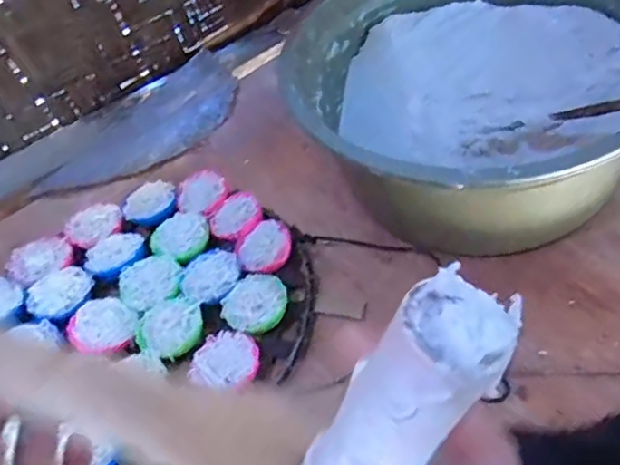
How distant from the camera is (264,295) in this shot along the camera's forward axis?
573 mm

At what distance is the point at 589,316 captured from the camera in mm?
529

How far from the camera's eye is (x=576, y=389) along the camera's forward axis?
492mm

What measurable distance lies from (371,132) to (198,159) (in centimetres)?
25.2

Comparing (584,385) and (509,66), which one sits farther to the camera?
(509,66)

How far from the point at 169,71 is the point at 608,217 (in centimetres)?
71.1

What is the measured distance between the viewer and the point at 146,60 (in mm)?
947

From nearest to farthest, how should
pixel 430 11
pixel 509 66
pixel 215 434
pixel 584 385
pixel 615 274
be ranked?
pixel 215 434
pixel 584 385
pixel 615 274
pixel 509 66
pixel 430 11

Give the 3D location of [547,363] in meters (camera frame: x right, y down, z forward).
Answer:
(0.217, 0.119, 0.515)

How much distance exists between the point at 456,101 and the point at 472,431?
44.5cm

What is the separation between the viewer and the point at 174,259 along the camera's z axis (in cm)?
64.6

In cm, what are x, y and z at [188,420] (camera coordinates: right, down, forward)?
(-4.4, 7.0, 23.3)

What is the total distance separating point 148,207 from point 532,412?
466 millimetres

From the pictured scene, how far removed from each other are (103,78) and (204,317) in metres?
0.497

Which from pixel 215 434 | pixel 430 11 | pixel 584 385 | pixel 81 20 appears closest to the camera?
pixel 215 434

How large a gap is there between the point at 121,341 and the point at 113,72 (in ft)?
1.629

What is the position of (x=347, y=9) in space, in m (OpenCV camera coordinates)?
(0.047, -0.270, 0.697)

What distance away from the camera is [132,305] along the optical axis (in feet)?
2.019

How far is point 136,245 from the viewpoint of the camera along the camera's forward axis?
0.667 m

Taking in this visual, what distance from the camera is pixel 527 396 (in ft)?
1.651

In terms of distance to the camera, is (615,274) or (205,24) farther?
(205,24)

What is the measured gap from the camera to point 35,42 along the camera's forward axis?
86.1 cm

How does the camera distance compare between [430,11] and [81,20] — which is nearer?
[430,11]
